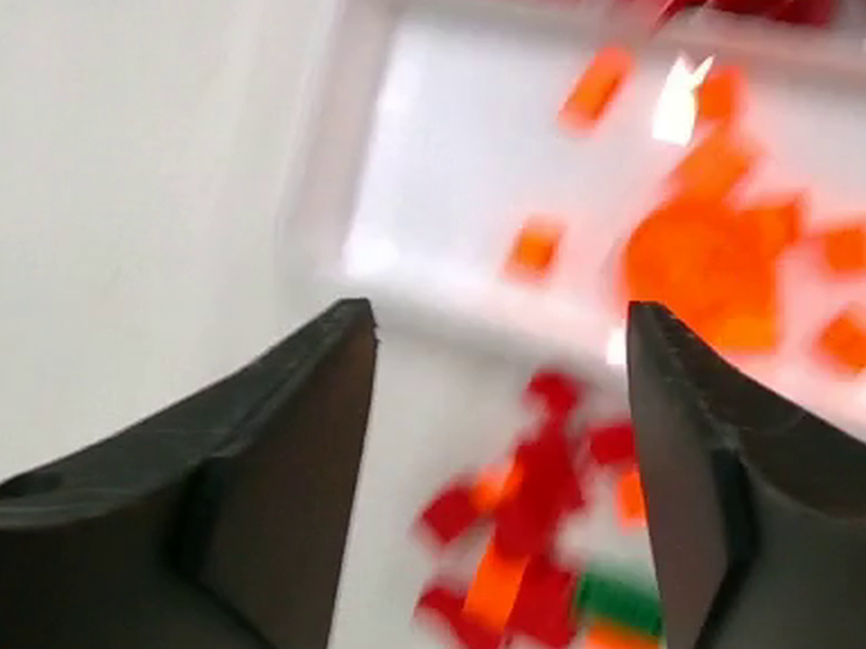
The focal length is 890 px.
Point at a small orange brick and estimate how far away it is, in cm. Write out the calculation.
Position in the image: (609, 68)
Endpoints: (570, 127), (623, 48)
Size in pixels = √((623 - 570)² + (127 - 48)²) = 95 px
Real size ≈ 3.2 cm
Depth = focal length · real size / size in pixels = 890 · 3.2 / 95 = 30.0 cm
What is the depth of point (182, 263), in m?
0.356
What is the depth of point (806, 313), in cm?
27.6
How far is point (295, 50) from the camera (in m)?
0.346
